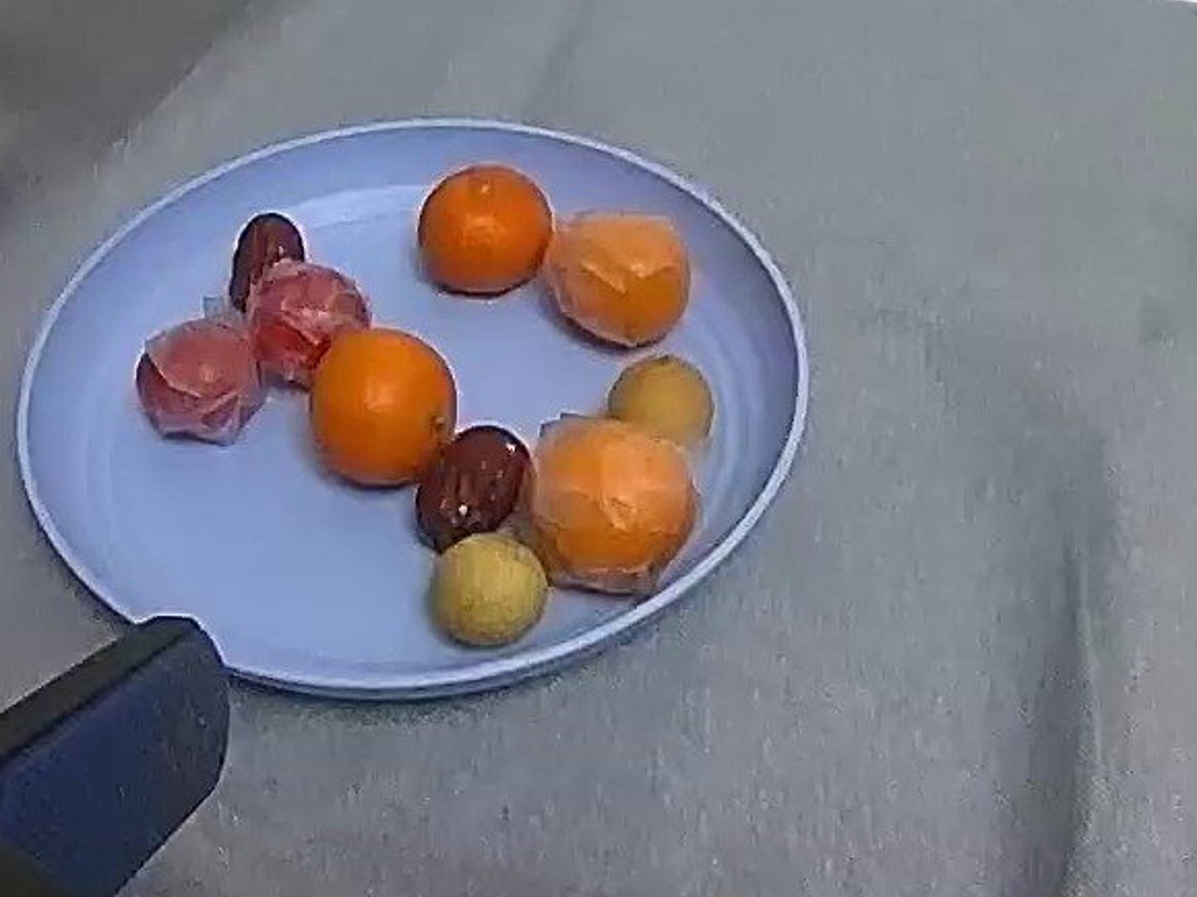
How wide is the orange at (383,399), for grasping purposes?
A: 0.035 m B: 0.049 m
A: 0.035 m
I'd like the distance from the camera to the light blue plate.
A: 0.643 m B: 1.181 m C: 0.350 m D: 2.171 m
C: 0.350 m
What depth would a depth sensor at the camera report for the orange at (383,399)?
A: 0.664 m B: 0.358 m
B: 0.358 m
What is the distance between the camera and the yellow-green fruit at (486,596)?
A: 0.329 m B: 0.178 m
A: 0.329 m
